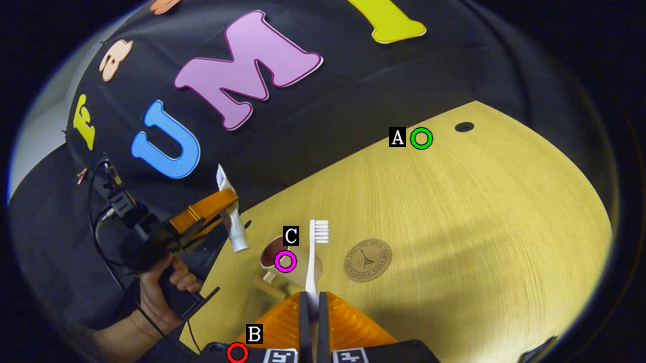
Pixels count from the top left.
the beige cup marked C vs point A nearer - the beige cup marked C
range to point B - 49 mm
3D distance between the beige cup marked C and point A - 477 mm
